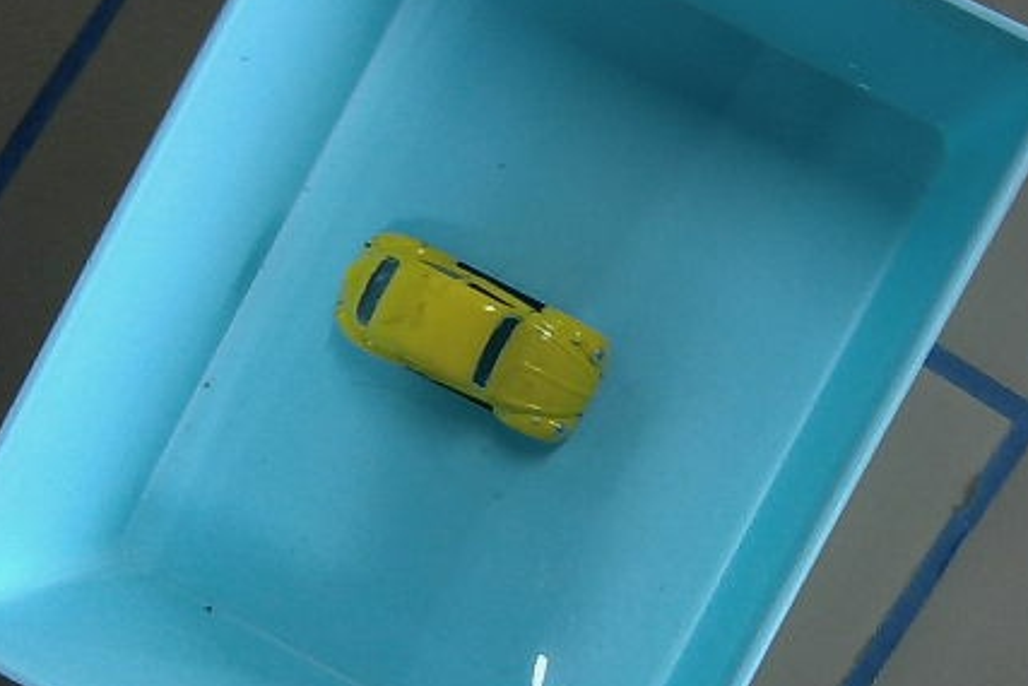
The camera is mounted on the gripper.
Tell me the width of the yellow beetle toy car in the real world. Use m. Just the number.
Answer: 0.044
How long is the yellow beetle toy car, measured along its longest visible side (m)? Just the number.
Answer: 0.103
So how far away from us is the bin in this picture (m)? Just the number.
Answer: 0.434
